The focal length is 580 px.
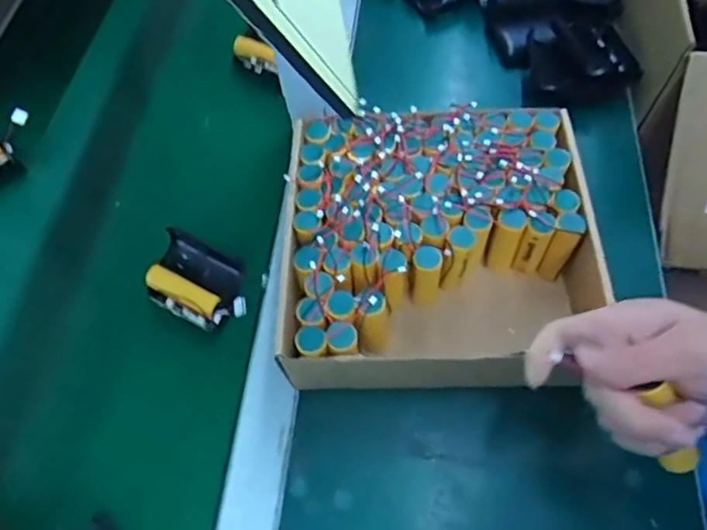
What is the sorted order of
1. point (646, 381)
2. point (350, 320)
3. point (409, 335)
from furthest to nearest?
point (409, 335) > point (350, 320) > point (646, 381)

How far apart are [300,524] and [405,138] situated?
313mm

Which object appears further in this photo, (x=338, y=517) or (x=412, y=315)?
(x=412, y=315)

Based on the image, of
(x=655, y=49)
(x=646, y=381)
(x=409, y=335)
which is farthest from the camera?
(x=655, y=49)

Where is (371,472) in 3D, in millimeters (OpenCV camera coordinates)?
(14, 154, 430)

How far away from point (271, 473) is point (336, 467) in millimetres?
49

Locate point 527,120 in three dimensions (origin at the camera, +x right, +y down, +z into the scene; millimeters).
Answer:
(150, -124, 498)

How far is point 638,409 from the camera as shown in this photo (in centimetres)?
29.0

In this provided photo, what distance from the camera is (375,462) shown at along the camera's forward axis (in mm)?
433

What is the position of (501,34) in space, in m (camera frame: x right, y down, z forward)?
(0.163, -0.253, 0.635)

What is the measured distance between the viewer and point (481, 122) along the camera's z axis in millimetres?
492

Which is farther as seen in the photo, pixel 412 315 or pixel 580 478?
pixel 412 315

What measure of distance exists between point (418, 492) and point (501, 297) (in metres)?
0.174

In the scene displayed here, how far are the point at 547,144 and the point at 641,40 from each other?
0.647 ft

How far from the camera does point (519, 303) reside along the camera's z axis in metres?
0.487

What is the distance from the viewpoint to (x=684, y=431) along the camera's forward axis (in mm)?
280

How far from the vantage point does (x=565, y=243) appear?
47.9 centimetres

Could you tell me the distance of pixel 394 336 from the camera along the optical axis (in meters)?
0.475

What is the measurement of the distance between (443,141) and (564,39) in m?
0.218

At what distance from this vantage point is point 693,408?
0.296 metres

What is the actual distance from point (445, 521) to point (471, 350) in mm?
132

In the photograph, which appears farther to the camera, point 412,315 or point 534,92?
point 534,92

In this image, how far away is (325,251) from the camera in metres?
0.442
